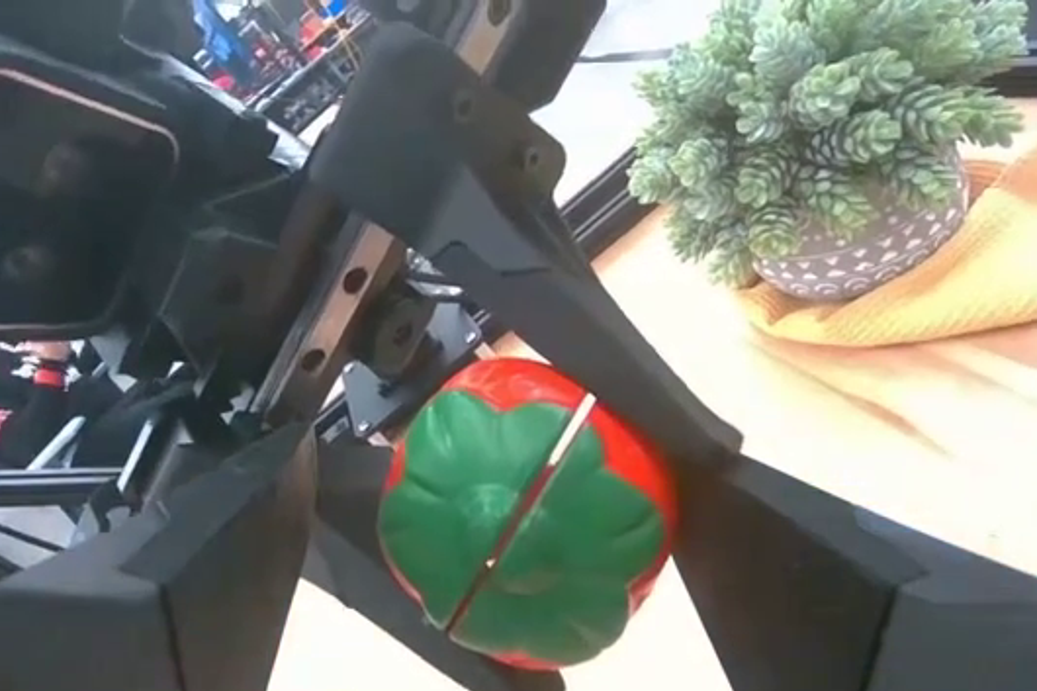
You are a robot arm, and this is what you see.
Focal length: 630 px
Operator: Let's figure out how wide the small dark round toy fruit @ (x=525, y=525) is. [metres] Number only.
Robot: 0.039
Operator: For this image, determine the depth of the small dark round toy fruit @ (x=525, y=525). [metres] Number only.
Robot: 0.081
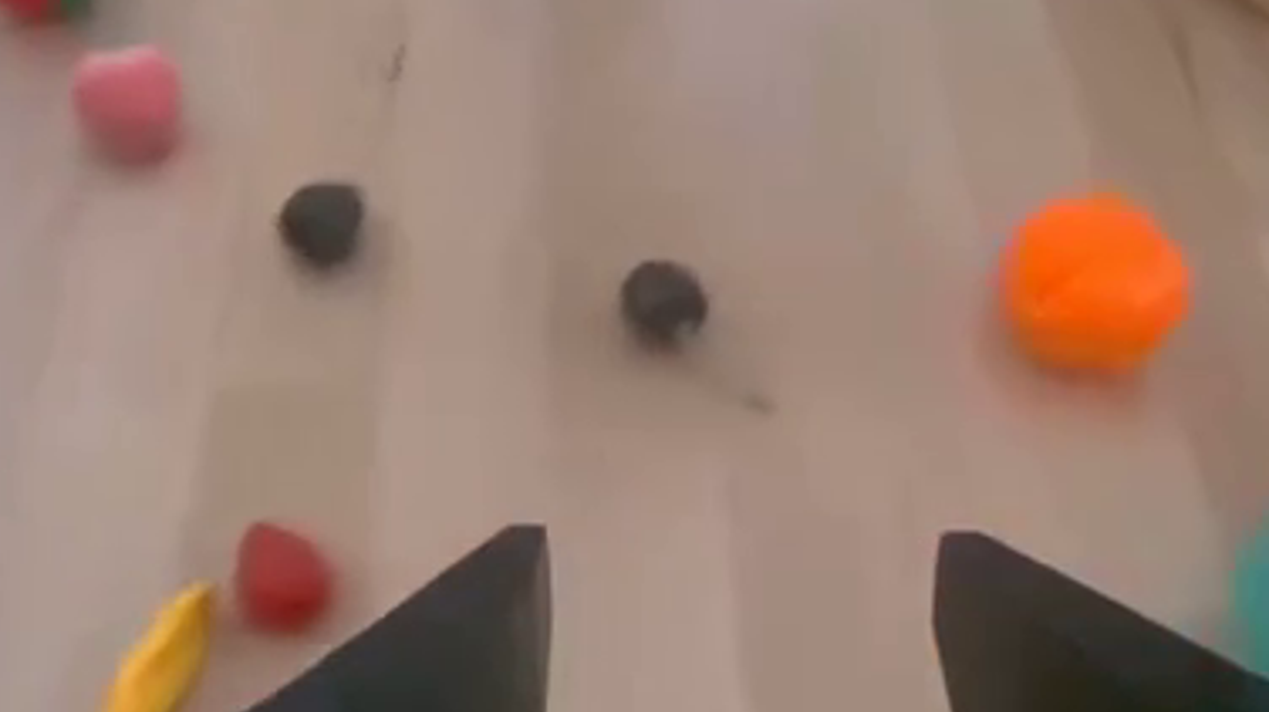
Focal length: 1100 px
Operator: Let's figure out how wide the red berry @ (x=285, y=571) is. [metres] Number only.
Robot: 0.023
Operator: For this image, determine the depth of the red berry @ (x=285, y=571). [metres] Number only.
Robot: 0.260
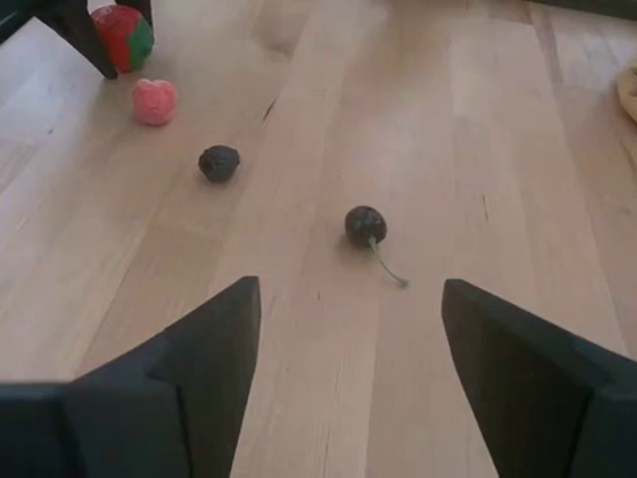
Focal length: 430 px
Operator: Let's figure out how wide the dark berry @ (x=219, y=158) is. [metres] Number only.
Robot: 0.025
Operator: For this image, determine the depth of the dark berry @ (x=219, y=158). [metres] Number only.
Robot: 0.271
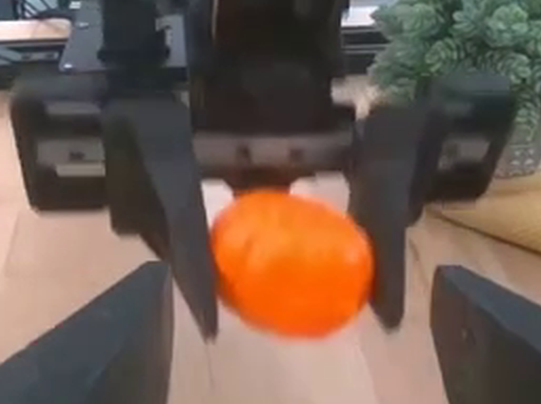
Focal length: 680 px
Operator: Let's figure out how wide the pumpkin @ (x=289, y=243) is. [metres] Number only.
Robot: 0.049
Operator: For this image, determine the depth of the pumpkin @ (x=289, y=243). [metres] Number only.
Robot: 0.200
